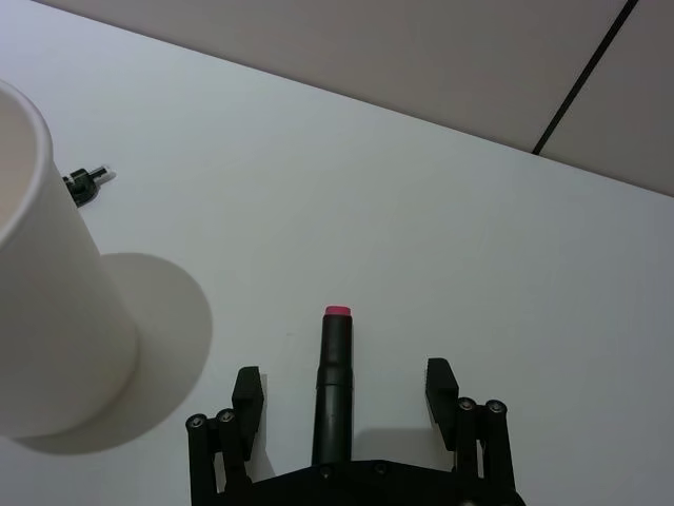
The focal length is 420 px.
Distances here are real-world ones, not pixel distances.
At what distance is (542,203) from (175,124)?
24.5cm

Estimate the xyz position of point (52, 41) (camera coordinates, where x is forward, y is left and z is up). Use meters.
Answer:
(0.308, 0.211, 0.159)

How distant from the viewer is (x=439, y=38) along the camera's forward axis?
9.63 inches

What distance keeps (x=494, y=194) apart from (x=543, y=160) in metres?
0.05

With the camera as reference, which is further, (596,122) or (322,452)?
(596,122)

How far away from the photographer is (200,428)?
13.9 cm

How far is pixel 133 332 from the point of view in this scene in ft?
0.62

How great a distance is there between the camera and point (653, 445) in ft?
0.63

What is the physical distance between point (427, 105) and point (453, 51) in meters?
0.04

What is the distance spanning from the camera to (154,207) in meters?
0.24

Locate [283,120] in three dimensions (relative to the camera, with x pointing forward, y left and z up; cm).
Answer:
(28.2, 3.4, 9.0)

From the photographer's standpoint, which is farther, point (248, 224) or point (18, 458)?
point (248, 224)

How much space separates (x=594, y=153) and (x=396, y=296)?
0.554 ft

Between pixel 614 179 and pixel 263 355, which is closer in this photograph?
pixel 263 355

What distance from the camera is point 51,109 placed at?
276 millimetres

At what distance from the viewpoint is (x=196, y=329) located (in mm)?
206

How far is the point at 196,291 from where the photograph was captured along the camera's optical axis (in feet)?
0.71

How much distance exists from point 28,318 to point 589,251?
274 millimetres

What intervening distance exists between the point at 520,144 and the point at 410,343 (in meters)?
0.17

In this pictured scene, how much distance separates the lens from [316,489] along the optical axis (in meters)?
0.11

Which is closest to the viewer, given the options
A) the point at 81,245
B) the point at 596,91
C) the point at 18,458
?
the point at 81,245

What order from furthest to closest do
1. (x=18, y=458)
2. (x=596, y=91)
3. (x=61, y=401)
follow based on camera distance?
(x=596, y=91) > (x=18, y=458) > (x=61, y=401)

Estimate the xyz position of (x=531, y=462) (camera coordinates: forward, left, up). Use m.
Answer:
(0.184, -0.088, -0.094)
